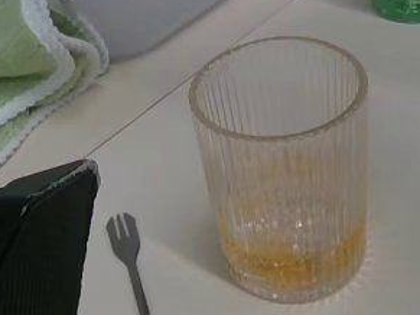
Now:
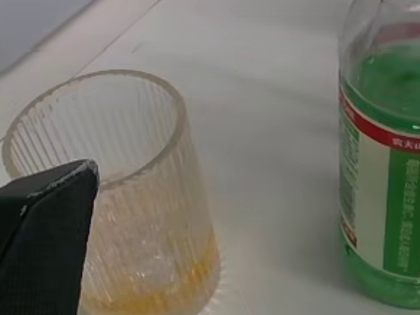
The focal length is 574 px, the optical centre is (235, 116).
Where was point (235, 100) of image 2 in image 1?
[377, 93]
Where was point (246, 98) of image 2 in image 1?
[388, 92]
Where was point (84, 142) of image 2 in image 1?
[257, 100]
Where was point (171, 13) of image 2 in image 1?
[308, 9]
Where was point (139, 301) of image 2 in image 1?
[294, 263]
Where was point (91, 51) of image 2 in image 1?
[231, 38]
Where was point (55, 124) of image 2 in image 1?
[232, 84]
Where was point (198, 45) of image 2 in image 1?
[337, 40]
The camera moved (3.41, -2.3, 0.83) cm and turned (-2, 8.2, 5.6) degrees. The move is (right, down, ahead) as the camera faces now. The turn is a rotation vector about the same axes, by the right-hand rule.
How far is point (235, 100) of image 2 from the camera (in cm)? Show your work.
In image 1: (377, 93)
Lens distortion: small
Without the rotation = (377, 93) rotated by (2, -8.2, -5.6) degrees = (289, 64)
Disparity in x = 289 - 235 = 54 px
Pixels from centre = 289 - 235 = 54 px
Depth = (focal length * move right - pixels from centre * move ahead) / disparity = (574 * 3.41 - 54 * 0.83) / 54 = (1957.34 - 44.82) / 54 = 1912.52 / 54 = 35.4 cm
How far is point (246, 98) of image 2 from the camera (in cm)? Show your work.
In image 1: (388, 92)
Lens distortion: small
Without the rotation = (388, 92) rotated by (2, -8.2, -5.6) degrees = (299, 62)
Disparity in x = 299 - 246 = 53 px
Pixels from centre = 299 - 235 = 64 px
Depth = (focal length * move right - pixels from centre * move ahead) / disparity = (574 * 3.41 - 64 * 0.83) / 53 = (1957.34 - 53.12) / 53 = 1904.22 / 53 = 35.9 cm
